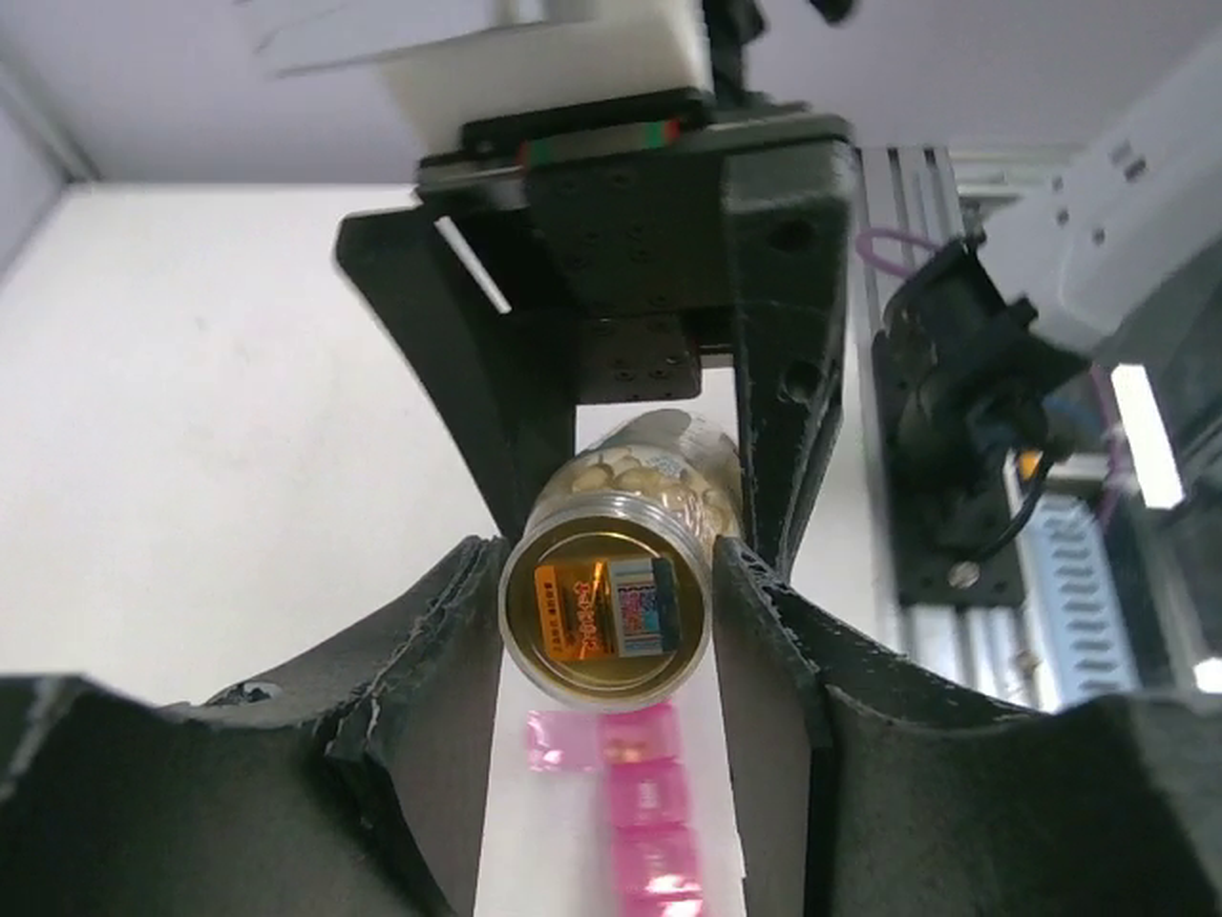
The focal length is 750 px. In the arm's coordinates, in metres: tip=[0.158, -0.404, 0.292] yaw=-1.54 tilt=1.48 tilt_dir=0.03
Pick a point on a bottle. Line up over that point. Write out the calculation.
Bottle: pixel (608, 572)
Spot straight below the gripper: (612, 556)
Error right in the image ≈ 0.001 m
Error up in the image ≈ -0.009 m
Image right, in the arm's axes = (cos(yaw), sin(yaw)) = (cos(-1.54), sin(-1.54)) = (0.031, -1.000)
Image up, in the arm's axes = (-sin(yaw), cos(yaw)) = (1.000, 0.031)
Move = error right × image right + error up × image up = 0.001 × (0.031, -1.000) + (-0.009) × (1.000, 0.031) = (-0.009, -0.001) m
Goal = tip + move = (0.158, -0.404) + (-0.009, -0.001) = (0.149, -0.405) m
Length of the move = √((-0.009)² + (-0.001)²) = 0.009 m
Lined up before moving (within 0.02 m)? 0.009 < 0.02, so yes
